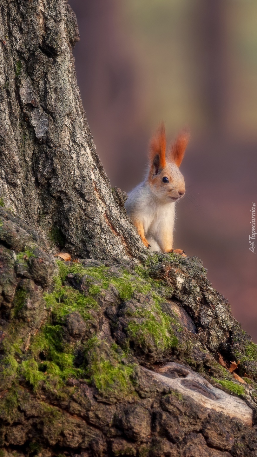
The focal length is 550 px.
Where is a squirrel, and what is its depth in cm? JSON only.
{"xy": [159, 193], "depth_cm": 72.5}
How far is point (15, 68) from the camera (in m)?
0.528
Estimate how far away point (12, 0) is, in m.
0.525
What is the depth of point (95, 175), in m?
0.547
